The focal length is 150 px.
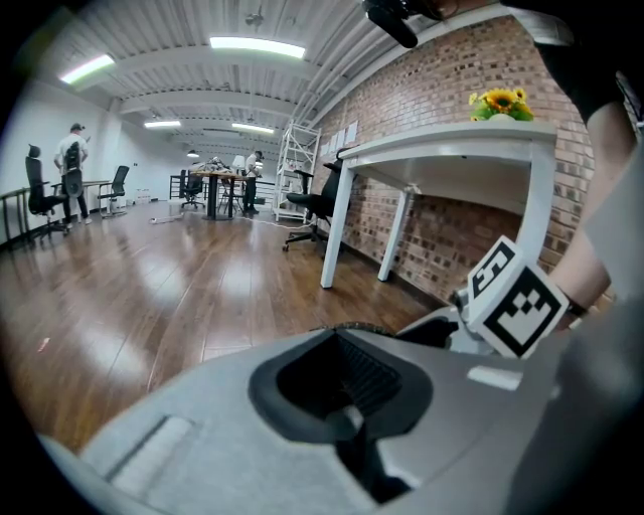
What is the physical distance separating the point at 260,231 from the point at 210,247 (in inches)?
30.71

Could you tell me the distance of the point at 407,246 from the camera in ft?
3.22

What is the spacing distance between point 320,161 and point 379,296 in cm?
251.3

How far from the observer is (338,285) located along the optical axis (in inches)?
36.08

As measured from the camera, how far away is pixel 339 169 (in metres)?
1.10

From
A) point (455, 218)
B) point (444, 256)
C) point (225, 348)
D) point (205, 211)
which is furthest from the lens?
point (205, 211)

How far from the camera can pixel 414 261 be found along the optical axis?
3.053 ft

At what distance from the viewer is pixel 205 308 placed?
0.50 m

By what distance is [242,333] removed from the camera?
0.45 m

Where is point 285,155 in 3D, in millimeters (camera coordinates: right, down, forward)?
(-770, -1741, 2322)

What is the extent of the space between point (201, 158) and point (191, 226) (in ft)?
14.44

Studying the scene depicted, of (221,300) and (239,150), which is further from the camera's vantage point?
(239,150)

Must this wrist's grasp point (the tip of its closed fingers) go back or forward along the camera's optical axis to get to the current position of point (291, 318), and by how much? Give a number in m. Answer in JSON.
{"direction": "forward", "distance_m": 0.467}

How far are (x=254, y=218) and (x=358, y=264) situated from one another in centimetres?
222.7

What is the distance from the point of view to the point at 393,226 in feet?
3.36

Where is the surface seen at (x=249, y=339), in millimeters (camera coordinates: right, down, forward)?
(-269, 285, 435)

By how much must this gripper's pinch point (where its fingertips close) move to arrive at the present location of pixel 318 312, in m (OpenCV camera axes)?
(-0.056, 0.202, 0.535)

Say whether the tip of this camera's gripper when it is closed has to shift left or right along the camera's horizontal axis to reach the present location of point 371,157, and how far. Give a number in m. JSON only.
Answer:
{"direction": "right", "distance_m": 0.153}

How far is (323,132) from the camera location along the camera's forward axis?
236.1 centimetres

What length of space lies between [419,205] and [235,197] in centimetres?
316.3

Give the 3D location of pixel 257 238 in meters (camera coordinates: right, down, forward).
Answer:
(-0.762, -0.168, 1.507)

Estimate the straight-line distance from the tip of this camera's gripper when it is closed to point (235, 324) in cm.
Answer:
54.6

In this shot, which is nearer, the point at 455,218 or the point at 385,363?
the point at 385,363

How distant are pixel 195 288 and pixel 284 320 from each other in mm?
477

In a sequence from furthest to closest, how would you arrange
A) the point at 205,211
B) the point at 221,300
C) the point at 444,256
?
the point at 205,211
the point at 444,256
the point at 221,300

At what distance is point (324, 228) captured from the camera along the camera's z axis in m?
2.33

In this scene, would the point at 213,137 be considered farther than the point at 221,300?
Yes
